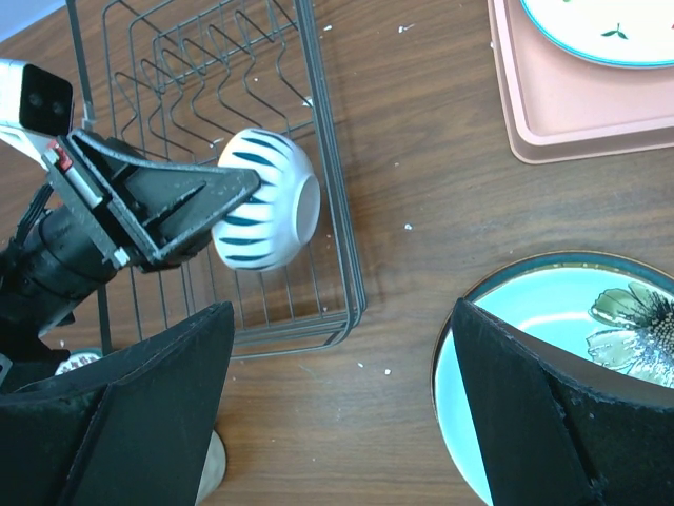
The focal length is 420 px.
- If this photo were printed as a transparency, would the plate at (602, 306) appear on the left or right when viewed face-up?
[A] left [B] right
- [B] right
- Would the NumPy slice img[:, :img.shape[1] // 2] include the part of the plate at (602, 306)?
[A] no [B] yes
- [A] no
